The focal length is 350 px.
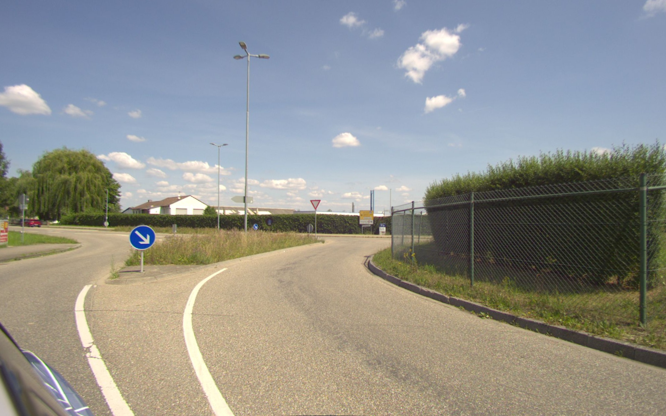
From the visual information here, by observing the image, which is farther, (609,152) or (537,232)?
(537,232)

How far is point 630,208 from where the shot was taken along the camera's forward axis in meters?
6.06

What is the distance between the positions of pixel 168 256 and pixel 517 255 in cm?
1006

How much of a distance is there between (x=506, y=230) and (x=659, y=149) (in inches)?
134

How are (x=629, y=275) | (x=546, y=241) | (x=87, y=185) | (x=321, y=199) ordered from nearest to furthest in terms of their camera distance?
(x=629, y=275)
(x=546, y=241)
(x=321, y=199)
(x=87, y=185)

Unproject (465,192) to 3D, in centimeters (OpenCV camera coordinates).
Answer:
(394, -40, 991)

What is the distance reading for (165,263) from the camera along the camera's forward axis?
10619mm

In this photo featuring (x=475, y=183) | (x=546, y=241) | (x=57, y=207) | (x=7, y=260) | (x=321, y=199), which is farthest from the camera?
(x=57, y=207)

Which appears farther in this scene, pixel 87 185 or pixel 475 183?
pixel 87 185

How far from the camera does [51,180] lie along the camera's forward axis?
233ft

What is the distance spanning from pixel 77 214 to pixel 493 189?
279ft

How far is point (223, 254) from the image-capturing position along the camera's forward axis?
12205 mm

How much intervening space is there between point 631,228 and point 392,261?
22.9ft

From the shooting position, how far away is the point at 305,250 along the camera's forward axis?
18.1m

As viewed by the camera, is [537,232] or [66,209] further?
[66,209]

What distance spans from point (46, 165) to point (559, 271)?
293 ft

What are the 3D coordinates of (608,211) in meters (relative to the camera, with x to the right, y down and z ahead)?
(5.21, 0.08, 6.41)

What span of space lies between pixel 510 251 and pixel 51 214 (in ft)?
289

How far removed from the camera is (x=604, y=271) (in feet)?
21.7

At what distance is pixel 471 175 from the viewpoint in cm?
978

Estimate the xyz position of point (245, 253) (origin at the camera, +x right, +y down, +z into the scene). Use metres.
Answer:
(-3.25, 1.79, 13.66)

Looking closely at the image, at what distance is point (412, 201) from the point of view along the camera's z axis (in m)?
10.1

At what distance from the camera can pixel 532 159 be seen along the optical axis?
805cm
